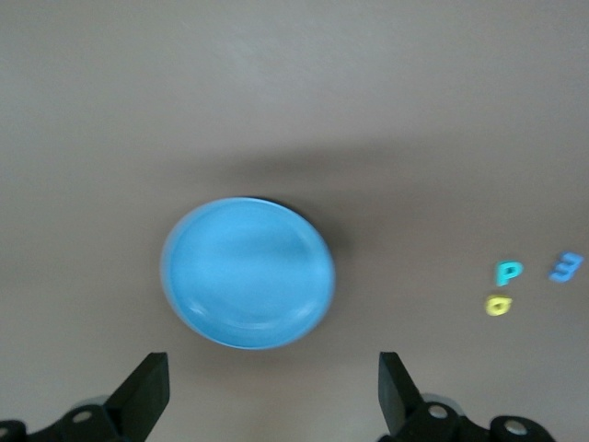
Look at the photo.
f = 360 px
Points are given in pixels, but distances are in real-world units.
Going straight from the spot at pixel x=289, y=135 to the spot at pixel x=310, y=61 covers 8 centimeters.
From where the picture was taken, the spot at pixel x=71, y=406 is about 51 centimeters away.
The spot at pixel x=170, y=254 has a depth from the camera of 41 centimeters.
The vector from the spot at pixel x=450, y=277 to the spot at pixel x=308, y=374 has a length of 23 centimeters.
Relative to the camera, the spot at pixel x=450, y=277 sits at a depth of 44 centimeters.
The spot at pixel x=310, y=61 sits 36 centimeters from the camera.
